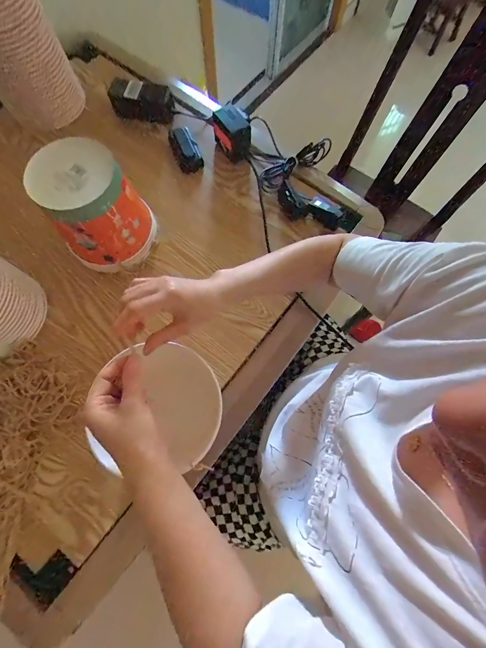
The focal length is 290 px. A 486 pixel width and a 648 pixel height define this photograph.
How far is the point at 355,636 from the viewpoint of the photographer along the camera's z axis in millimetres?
206

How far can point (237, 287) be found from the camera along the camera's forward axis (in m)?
0.376

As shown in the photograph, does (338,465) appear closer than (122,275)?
Yes

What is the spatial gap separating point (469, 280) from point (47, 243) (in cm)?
67.8

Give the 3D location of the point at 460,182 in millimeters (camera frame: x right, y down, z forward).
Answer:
(704, -460, 929)

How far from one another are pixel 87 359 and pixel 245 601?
404 millimetres

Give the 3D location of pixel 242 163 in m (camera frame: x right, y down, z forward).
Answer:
(-0.001, -0.337, 0.603)

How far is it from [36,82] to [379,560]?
38.98 inches

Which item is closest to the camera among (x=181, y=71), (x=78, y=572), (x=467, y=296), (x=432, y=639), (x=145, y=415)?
(x=432, y=639)

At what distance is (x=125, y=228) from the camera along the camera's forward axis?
0.473m

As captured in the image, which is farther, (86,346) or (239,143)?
(239,143)

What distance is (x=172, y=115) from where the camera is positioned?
0.640 metres

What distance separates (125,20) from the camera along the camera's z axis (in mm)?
1236

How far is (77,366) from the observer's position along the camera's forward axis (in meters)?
0.486

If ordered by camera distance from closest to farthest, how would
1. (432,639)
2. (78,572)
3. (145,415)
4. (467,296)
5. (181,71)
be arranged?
1. (432,639)
2. (467,296)
3. (145,415)
4. (78,572)
5. (181,71)

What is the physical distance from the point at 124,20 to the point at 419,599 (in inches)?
75.92

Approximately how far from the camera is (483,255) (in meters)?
0.255

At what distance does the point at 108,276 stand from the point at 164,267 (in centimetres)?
10.3

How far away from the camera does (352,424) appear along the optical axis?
30.8cm

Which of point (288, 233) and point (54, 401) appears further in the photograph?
point (288, 233)

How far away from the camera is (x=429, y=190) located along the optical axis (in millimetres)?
957

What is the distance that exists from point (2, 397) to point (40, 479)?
142 mm

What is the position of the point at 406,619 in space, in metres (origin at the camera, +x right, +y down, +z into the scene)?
(0.109, 0.197, 0.191)
